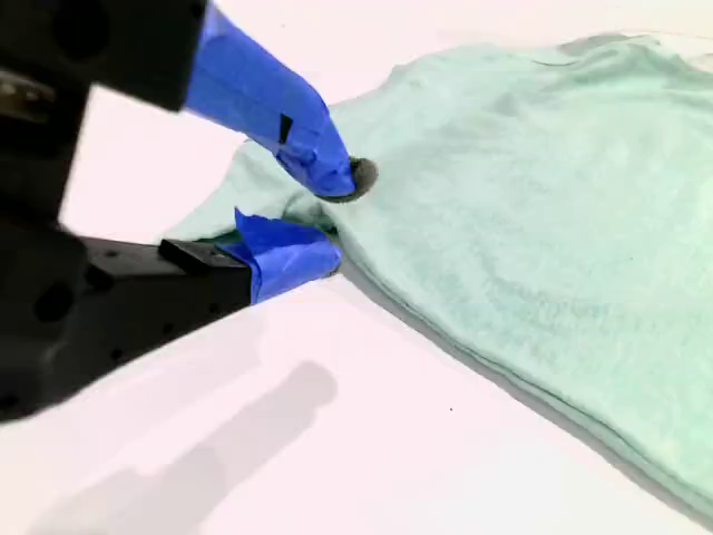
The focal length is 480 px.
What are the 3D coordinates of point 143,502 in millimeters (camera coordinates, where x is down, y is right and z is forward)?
(68, -60, 124)

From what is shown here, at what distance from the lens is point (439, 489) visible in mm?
120

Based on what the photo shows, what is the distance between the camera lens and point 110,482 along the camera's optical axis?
0.424 ft

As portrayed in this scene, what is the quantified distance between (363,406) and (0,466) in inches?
3.97

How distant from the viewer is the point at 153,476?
13.0cm

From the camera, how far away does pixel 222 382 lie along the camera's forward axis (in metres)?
0.153

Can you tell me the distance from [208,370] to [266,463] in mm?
42

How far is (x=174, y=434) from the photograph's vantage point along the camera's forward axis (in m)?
0.139

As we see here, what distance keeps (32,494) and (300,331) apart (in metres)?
0.084

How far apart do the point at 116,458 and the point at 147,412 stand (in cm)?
1.5

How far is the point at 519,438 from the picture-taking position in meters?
0.130

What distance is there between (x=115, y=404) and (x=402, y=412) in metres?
0.088

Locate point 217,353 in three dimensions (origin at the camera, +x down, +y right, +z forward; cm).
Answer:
(3.6, -5.5, 16.3)

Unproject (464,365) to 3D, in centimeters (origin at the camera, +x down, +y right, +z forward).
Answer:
(3.7, 2.6, 15.1)

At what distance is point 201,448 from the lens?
0.135 metres

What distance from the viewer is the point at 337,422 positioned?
13.8cm

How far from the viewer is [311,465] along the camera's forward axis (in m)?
0.128

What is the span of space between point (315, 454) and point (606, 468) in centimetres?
7.4
